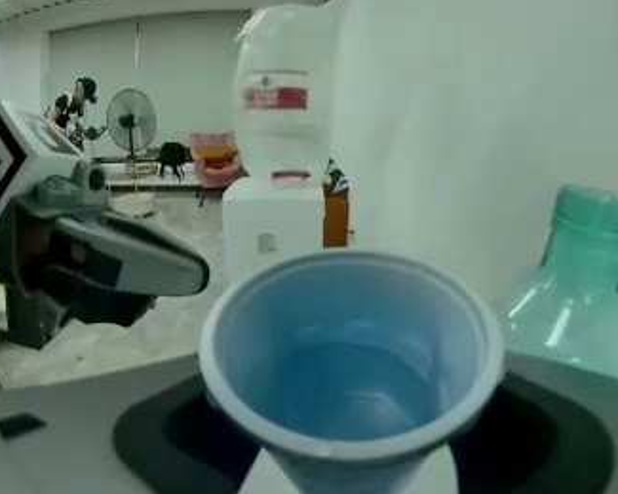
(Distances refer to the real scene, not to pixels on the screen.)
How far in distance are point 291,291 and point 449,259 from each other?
1.945ft

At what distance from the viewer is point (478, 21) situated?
0.384 metres

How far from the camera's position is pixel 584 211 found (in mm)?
144

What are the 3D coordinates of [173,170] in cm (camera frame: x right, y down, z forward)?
(-187.8, -100.2, 374.8)

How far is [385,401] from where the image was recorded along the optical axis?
105 millimetres

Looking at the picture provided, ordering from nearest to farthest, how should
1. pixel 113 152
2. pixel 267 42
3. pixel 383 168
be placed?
pixel 267 42
pixel 383 168
pixel 113 152

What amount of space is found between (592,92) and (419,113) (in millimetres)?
547

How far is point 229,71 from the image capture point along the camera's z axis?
3444mm

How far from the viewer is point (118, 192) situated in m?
3.214

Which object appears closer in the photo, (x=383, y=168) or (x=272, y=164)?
(x=272, y=164)

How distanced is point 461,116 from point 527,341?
488 millimetres

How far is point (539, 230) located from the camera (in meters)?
0.326

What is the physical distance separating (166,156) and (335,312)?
4.264 m

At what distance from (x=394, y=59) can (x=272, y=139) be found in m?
0.581

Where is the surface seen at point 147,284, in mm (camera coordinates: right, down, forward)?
(-107, 27, 185)

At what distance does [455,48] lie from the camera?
18.93 inches

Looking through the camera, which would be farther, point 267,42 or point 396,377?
point 267,42

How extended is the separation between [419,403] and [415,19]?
0.966 m

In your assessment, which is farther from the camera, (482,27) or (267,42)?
(267,42)

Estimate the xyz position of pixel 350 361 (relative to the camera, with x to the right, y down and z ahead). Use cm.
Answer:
(1.5, 4.4, 10.8)

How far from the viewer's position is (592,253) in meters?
0.140

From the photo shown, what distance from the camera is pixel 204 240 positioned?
2594 mm

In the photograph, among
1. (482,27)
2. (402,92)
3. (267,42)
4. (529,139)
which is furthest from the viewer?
(402,92)
